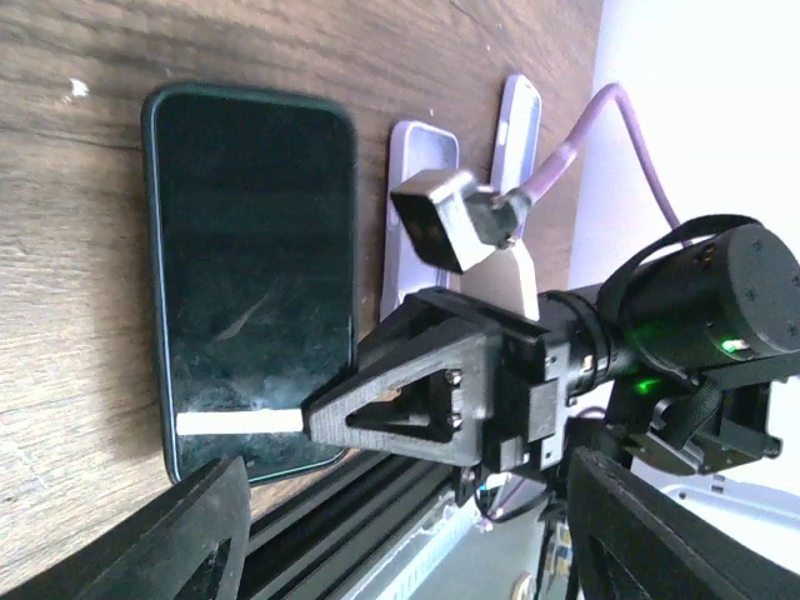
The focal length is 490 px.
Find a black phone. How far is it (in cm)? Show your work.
Location: (251, 168)
Opposite edges: (154, 283), (355, 283)
Span in pixels = 355 - 154 = 201 px
Physical span ≈ 7.5 cm
Distance from the camera = focal length * physical span / span in pixels = 490 * 7.5 / 201 = 18.3 cm
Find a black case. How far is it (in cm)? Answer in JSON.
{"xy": [238, 93], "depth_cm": 17.3}
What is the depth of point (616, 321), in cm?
24.2
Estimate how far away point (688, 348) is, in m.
0.22
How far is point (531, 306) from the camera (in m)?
0.22
